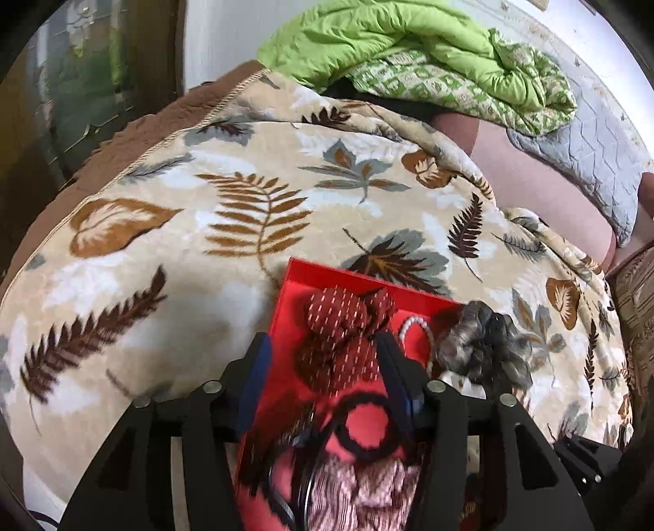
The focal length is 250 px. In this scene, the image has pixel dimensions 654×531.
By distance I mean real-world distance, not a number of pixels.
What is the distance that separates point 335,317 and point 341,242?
0.361 ft

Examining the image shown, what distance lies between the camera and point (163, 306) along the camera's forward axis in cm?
18.6

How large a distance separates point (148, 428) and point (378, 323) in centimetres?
16.9

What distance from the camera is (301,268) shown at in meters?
0.20

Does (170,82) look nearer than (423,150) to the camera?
No

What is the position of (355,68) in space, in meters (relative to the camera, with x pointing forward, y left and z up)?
(0.406, -0.066, 0.439)

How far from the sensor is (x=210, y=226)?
24.0cm

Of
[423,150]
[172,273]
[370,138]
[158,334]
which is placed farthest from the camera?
[423,150]

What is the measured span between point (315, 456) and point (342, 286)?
0.14 m

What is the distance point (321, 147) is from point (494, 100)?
402mm

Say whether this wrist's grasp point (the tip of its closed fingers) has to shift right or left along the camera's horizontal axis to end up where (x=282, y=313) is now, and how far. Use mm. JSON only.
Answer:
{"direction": "left", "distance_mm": 35}

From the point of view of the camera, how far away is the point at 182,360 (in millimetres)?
166

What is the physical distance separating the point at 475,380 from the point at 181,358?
245mm

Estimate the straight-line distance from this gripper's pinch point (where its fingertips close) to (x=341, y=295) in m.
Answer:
0.06

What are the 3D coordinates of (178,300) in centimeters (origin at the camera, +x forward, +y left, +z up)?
(19.3, 12.8, -2.4)

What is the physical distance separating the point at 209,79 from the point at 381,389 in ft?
3.58

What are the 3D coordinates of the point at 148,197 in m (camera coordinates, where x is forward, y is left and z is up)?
(0.245, 0.219, 0.093)

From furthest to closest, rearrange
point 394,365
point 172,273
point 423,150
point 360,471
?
point 423,150
point 172,273
point 360,471
point 394,365

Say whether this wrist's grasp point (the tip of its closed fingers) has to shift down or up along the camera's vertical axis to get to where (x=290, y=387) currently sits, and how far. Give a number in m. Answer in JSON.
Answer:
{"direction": "down", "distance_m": 0.050}

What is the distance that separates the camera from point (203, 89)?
0.32m

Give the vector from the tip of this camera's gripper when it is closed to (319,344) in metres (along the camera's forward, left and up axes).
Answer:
(0.042, 0.004, -0.015)

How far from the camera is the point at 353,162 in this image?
0.38 metres

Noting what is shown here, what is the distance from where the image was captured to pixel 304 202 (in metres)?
0.29

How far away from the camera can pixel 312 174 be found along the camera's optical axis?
0.34 meters

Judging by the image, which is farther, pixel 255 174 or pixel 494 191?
pixel 494 191

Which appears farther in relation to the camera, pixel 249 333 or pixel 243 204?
pixel 243 204

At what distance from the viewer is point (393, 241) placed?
29.0cm
